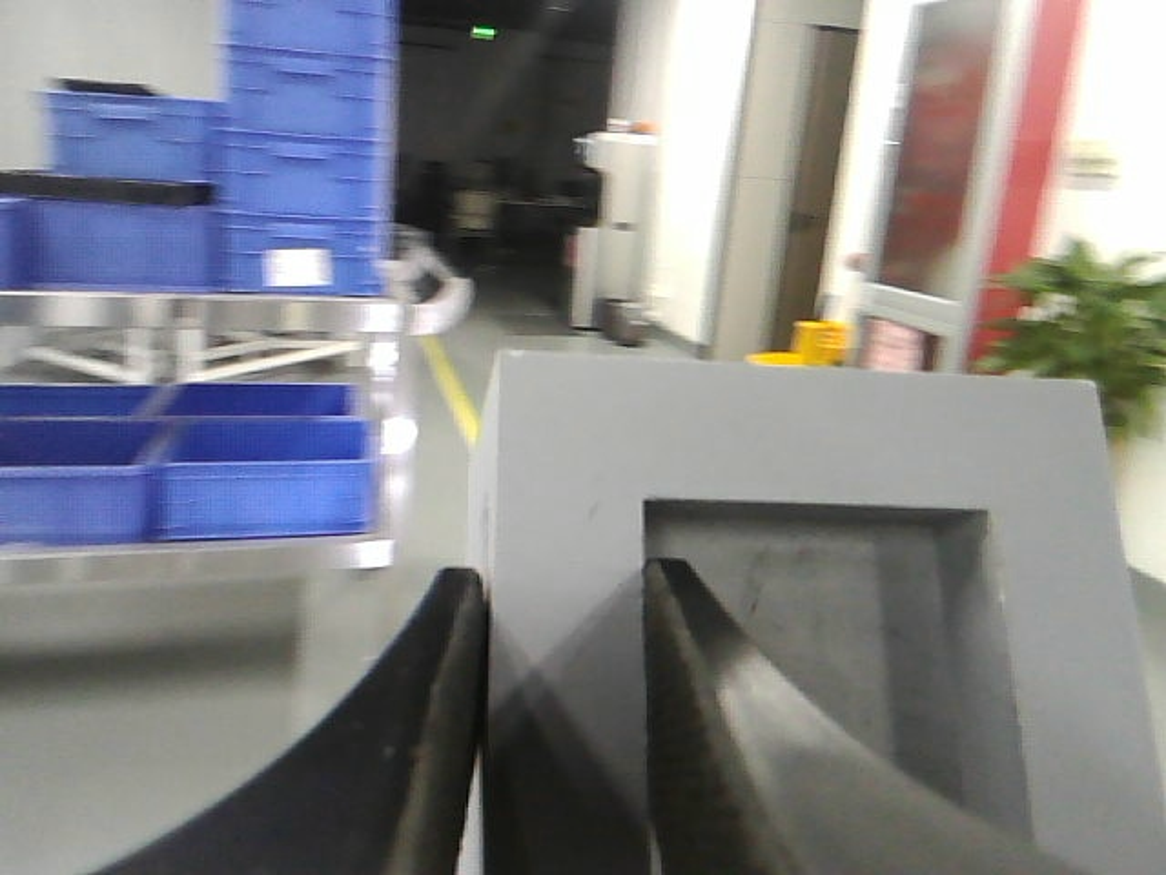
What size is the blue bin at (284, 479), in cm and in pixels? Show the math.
True size ≈ 41.0 cm
Edge pixels: (159, 479), (372, 479)
Size in the image = 372 - 159 = 213 px
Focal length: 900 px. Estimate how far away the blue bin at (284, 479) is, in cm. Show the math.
Depth = focal length * true size / size in the image = 900 * 41.0 / 213 = 173.2 cm
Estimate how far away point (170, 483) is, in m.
1.805
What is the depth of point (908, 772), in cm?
13.2
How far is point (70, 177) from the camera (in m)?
1.761
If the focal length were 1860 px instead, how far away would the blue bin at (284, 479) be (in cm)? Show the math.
Depth = focal length * true size / size in the image = 1860 * 41.0 / 213 = 358.0 cm
